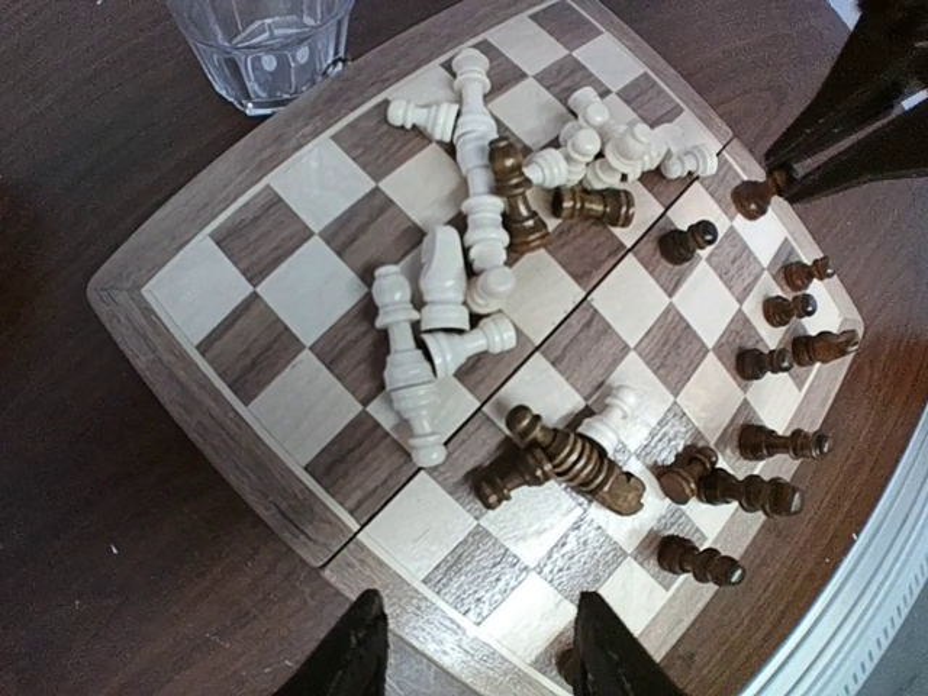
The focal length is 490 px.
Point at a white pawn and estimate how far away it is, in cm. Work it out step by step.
Position in the image: (495, 337)
Edge pixels: (431, 357), (515, 330)
Apparent size = √((515 − 431)² + (357 − 330)²) = 88 px
Real size ≈ 3.1 cm
Depth = focal length × real size ÷ apparent size = 490 × 3.1 ÷ 88 = 17.3 cm
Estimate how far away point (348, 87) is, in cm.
18.0
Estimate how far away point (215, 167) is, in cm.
16.4
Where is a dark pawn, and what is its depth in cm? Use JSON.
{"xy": [756, 363], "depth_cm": 19.7}
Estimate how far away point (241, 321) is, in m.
0.161
